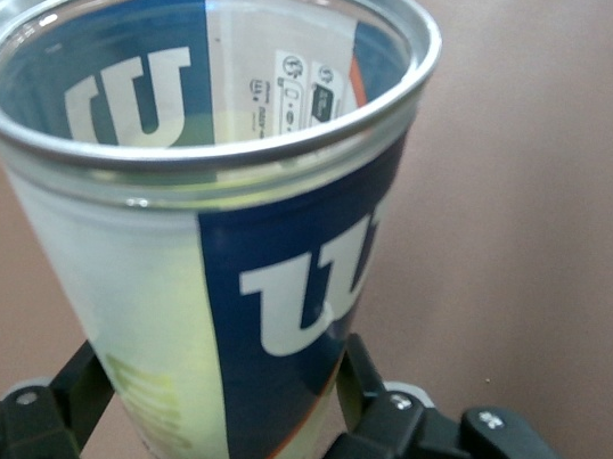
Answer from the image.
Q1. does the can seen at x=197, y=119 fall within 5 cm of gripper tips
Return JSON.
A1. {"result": false}

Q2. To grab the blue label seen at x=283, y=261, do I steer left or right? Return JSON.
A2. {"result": "right"}

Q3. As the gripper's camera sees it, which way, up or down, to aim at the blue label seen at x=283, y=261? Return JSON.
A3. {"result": "up"}

